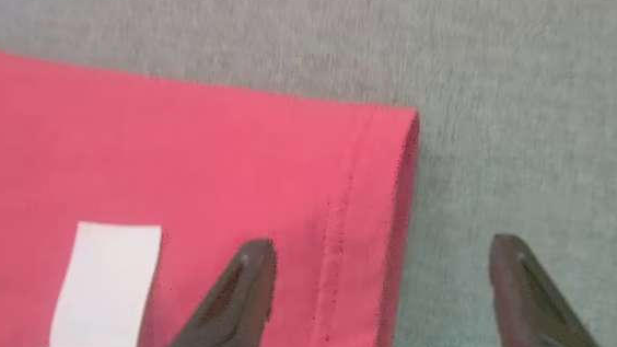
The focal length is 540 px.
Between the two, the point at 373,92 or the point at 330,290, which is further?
the point at 373,92

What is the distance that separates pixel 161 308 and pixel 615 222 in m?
0.136

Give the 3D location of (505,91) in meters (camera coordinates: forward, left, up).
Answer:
(0.173, -0.065, 0.027)

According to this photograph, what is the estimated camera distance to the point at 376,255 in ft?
0.460

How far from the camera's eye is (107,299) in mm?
152

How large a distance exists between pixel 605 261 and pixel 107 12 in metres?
0.186

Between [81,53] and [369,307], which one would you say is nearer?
[369,307]

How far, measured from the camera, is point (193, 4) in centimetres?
19.8

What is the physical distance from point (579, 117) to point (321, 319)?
106mm

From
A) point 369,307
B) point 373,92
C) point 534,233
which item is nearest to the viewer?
point 369,307

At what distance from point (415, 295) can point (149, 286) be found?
0.076 m

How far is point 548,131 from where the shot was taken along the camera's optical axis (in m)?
0.167

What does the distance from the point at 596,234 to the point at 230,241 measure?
11.0 cm

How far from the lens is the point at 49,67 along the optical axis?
0.618 feet

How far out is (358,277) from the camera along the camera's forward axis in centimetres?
14.0

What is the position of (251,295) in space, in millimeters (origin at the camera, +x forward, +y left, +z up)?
(96, 10, -22)

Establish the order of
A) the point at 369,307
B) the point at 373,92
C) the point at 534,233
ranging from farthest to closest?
the point at 373,92, the point at 534,233, the point at 369,307

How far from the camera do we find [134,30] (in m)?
0.198

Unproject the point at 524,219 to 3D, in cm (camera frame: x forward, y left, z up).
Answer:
(16.0, -6.7, -1.4)

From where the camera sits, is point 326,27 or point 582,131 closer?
point 582,131

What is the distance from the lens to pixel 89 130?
0.573 feet

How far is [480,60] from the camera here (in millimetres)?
178

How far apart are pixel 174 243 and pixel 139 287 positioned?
0.015 meters
